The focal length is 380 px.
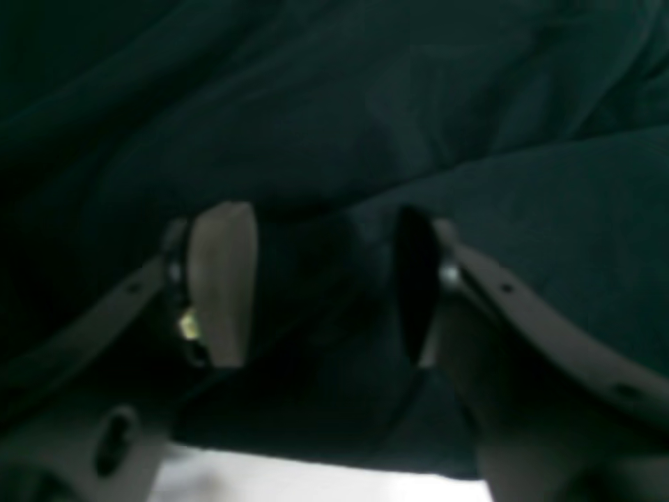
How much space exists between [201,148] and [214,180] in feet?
0.051

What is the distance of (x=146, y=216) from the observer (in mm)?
149

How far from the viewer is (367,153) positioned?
180 mm

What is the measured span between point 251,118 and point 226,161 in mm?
24

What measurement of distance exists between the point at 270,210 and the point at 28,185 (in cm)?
9.4

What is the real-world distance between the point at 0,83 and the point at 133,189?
8.8cm

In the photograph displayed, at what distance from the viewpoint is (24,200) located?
14.3cm

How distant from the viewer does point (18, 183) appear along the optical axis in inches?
5.58

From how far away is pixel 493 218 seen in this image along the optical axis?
0.590ft

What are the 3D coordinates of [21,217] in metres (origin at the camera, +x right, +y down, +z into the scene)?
(-0.120, -0.013, 0.141)

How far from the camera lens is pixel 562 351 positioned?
2.39 inches

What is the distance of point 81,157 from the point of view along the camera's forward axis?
0.500 feet

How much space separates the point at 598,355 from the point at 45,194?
180 mm

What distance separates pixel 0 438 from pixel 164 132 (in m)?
0.139

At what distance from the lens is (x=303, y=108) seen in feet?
0.591

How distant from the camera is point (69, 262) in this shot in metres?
0.140

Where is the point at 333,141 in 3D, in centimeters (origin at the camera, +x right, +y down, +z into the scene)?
(-0.1, -5.1, 17.8)

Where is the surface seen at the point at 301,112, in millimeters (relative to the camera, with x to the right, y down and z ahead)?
(-16, -65, 179)
